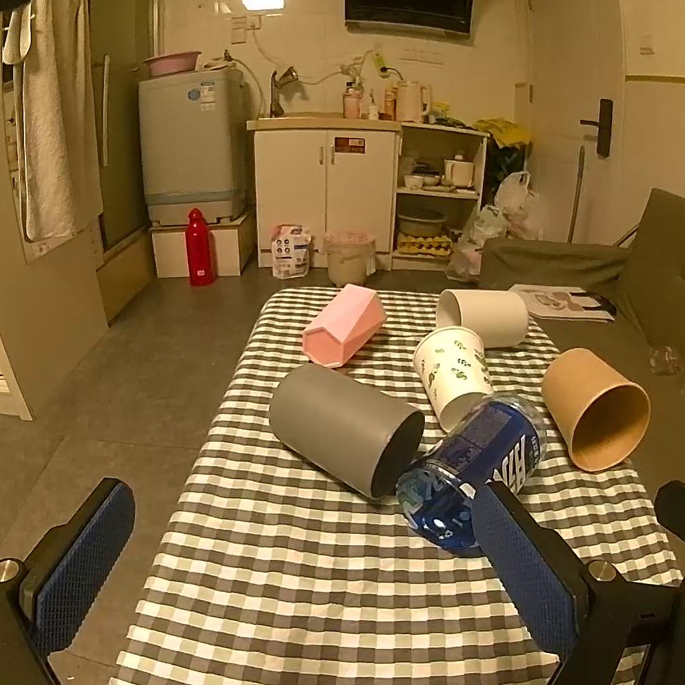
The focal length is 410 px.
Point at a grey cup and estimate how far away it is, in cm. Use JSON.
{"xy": [344, 434], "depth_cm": 26.6}
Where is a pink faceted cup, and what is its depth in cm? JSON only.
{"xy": [342, 327], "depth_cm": 41.2}
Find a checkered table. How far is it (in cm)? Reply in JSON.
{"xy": [318, 611], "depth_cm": 20.9}
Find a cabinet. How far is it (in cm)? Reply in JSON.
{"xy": [324, 190], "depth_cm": 191.2}
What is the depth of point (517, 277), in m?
1.147
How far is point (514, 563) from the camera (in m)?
0.078
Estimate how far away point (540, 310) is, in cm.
101.7
